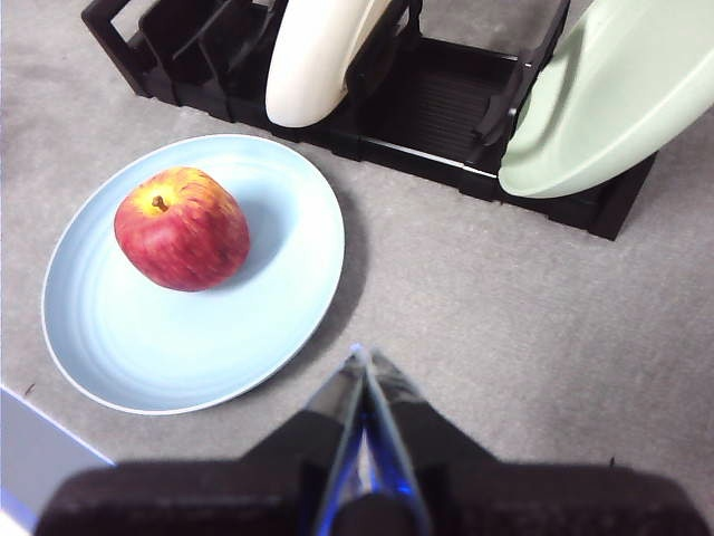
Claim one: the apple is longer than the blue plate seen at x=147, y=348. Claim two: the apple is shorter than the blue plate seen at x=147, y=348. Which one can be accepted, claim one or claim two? Claim two.
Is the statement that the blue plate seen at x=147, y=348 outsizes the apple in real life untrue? No.
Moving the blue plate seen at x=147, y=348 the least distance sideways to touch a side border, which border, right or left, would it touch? Left.
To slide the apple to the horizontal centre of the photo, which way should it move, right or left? Right.
